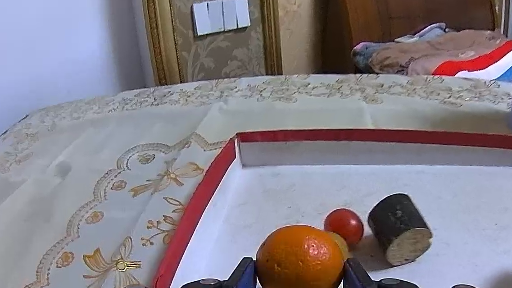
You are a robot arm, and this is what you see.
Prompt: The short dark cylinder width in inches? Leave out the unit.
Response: 1.3

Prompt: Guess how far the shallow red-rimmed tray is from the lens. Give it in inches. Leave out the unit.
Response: 8.8

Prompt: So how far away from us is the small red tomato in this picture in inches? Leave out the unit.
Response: 8.5

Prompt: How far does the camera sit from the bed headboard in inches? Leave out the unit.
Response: 49.1

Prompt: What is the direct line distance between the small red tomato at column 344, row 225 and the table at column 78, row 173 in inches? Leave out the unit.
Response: 12.2

